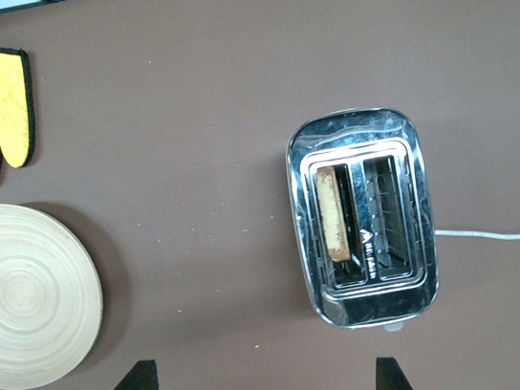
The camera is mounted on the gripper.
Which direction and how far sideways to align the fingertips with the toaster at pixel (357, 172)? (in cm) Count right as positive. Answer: +8.6
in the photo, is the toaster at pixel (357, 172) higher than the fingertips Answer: yes
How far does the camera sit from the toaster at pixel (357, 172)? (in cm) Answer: 41.1
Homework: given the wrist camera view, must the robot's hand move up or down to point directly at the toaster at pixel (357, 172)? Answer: up
